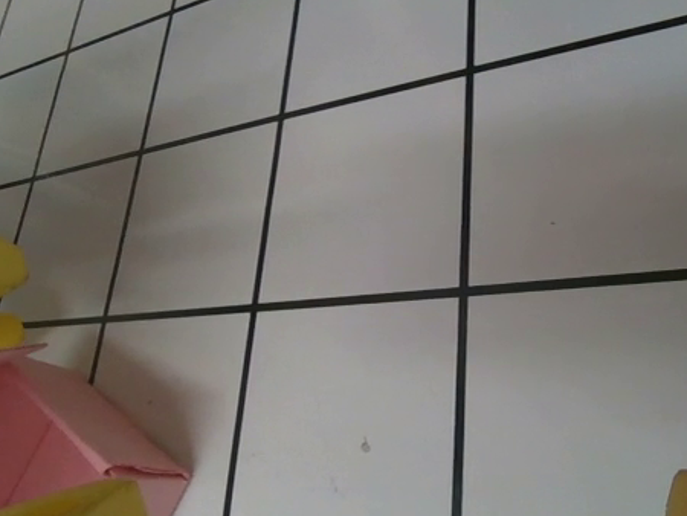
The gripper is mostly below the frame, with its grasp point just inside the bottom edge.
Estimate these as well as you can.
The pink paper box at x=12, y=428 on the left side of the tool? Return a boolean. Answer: True
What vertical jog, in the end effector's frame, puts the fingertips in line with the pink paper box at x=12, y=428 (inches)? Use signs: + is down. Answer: 5
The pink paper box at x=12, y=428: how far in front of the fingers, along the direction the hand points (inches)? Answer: 6
